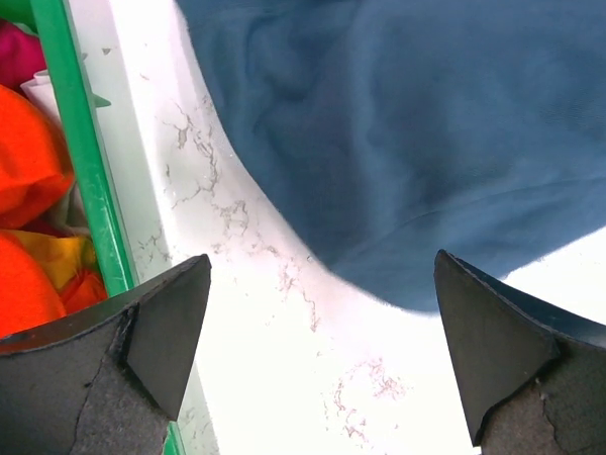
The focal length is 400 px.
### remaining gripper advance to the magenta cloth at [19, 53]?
~8.9 cm

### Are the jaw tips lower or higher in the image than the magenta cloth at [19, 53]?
lower

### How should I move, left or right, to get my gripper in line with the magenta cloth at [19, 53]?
left

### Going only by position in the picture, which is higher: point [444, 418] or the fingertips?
the fingertips

